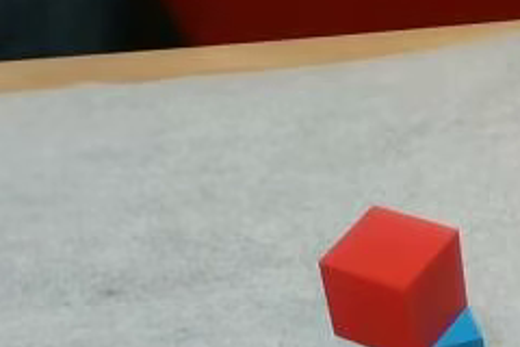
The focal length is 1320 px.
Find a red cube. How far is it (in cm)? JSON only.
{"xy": [393, 274], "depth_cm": 48.6}
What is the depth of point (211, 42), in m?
1.01
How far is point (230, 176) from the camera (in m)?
0.69
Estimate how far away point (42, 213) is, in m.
0.68
